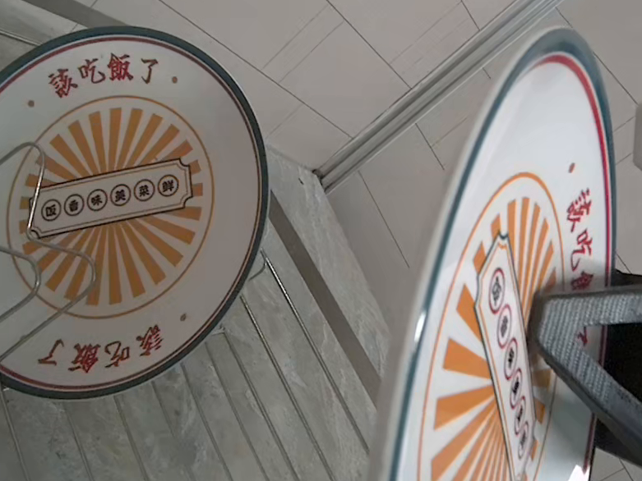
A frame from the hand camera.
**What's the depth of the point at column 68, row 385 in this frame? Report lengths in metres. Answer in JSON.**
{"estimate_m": 0.274}

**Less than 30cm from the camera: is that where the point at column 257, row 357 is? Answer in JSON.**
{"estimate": false}

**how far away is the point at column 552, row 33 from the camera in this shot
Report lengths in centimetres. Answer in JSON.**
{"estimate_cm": 12.5}

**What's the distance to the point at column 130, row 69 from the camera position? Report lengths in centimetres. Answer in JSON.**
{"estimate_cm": 30.5}

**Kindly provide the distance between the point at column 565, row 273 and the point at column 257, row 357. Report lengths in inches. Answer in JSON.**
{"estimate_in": 13.5}

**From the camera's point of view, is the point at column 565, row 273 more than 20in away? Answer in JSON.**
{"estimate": false}

